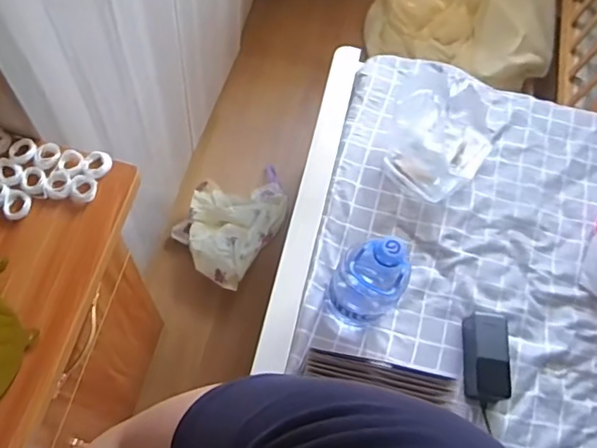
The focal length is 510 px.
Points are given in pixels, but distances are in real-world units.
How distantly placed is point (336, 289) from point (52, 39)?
520mm

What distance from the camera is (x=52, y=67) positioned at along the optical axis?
55.7 centimetres

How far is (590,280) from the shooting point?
940 mm

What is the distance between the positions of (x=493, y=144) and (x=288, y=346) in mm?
562

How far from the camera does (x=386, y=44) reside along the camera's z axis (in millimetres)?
1643

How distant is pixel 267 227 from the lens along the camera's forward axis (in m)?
1.294

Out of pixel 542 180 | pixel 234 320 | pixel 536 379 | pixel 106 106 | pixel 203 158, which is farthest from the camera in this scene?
pixel 203 158

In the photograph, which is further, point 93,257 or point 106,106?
point 106,106

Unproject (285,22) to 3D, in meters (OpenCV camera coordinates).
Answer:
(-0.048, -0.680, 1.748)

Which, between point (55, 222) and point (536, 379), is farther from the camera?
point (536, 379)

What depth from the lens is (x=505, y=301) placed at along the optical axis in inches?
36.07

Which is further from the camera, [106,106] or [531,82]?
[531,82]

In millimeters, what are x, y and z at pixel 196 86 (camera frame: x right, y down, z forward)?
(-243, -325, 1199)

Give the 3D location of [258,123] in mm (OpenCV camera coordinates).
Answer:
(-121, -293, 1497)

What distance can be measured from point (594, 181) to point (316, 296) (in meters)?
0.573

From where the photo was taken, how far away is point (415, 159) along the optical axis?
37.01 inches

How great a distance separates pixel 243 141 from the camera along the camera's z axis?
1453 millimetres

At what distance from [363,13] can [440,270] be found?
1.163 meters

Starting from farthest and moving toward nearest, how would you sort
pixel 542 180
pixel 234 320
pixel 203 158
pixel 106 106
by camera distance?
1. pixel 203 158
2. pixel 234 320
3. pixel 542 180
4. pixel 106 106

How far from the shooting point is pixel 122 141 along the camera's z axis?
830mm

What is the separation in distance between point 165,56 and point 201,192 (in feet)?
1.423

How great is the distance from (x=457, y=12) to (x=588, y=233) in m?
0.927

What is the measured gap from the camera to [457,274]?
2.994 ft
